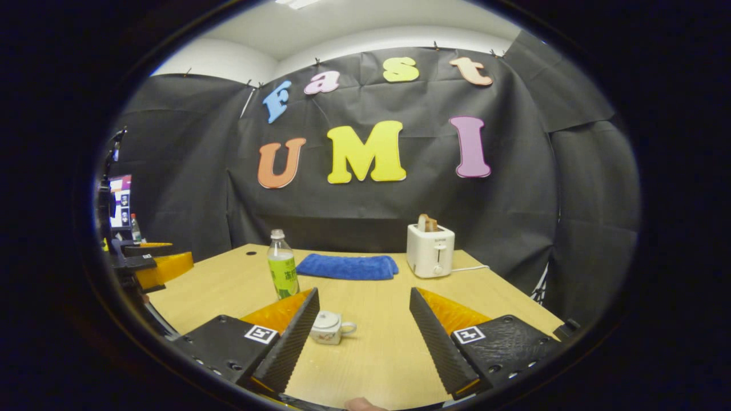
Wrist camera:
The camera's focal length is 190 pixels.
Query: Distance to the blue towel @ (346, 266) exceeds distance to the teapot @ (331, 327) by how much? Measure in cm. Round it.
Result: around 42 cm
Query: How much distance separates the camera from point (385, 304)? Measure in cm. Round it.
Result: around 43 cm
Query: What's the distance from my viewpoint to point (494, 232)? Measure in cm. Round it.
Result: around 68 cm
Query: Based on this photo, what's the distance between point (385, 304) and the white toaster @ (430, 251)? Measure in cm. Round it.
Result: around 23 cm
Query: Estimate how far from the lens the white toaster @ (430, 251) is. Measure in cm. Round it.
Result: around 54 cm
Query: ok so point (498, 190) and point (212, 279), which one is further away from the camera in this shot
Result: point (498, 190)
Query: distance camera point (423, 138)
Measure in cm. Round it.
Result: around 71 cm
